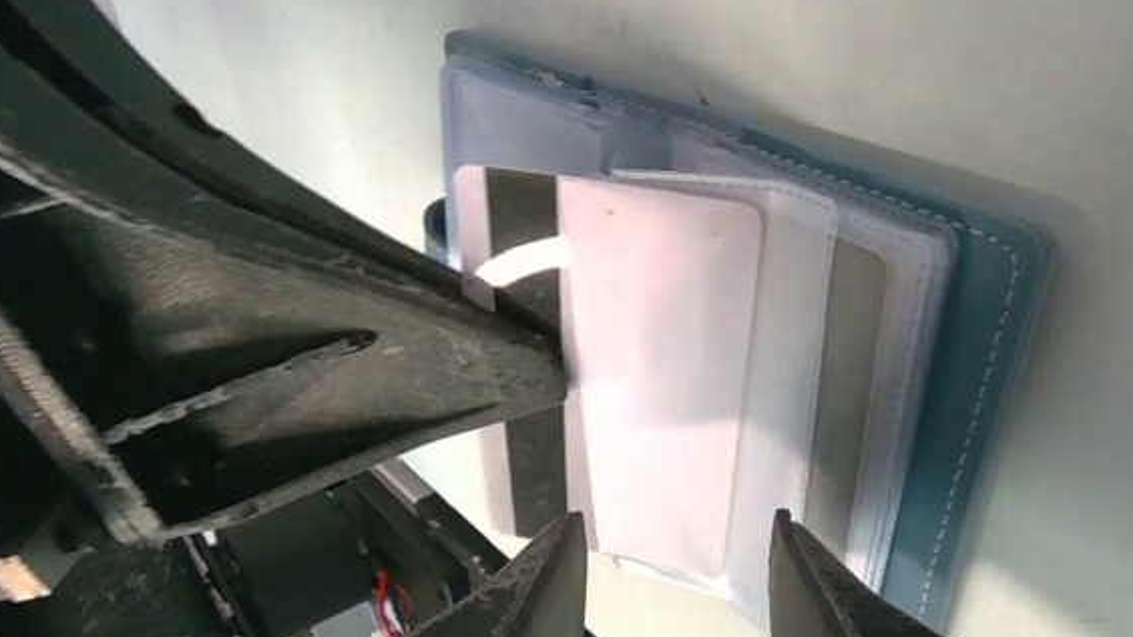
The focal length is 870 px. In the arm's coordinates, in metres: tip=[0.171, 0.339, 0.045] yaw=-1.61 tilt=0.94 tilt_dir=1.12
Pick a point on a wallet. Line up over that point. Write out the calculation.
Wallet: pixel (786, 304)
Going straight down, the gripper lands at: (779, 486)
Offset right in the picture ≈ -0.001 m
Offset up in the picture ≈ 0.037 m
Picture right, in the arm's axes = (cos(yaw), sin(yaw)) = (cos(-1.61), sin(-1.61)) = (-0.039, -0.999)
Picture up, in the arm's axes = (-sin(yaw), cos(yaw)) = (0.999, -0.039)
Move = offset right * picture right + offset up * picture up = -0.001 * (-0.039, -0.999) + 0.037 * (0.999, -0.039) = (0.037, 0.000) m
Goal = tip + move = (0.171, 0.339) + (0.037, 0.000) = (0.208, 0.339) m
Length of the move = sqrt(0.037^2 + 0.000^2) = 0.037 m
Lined up before moving (within 0.02 m)? 0.037 >= 0.02, so no
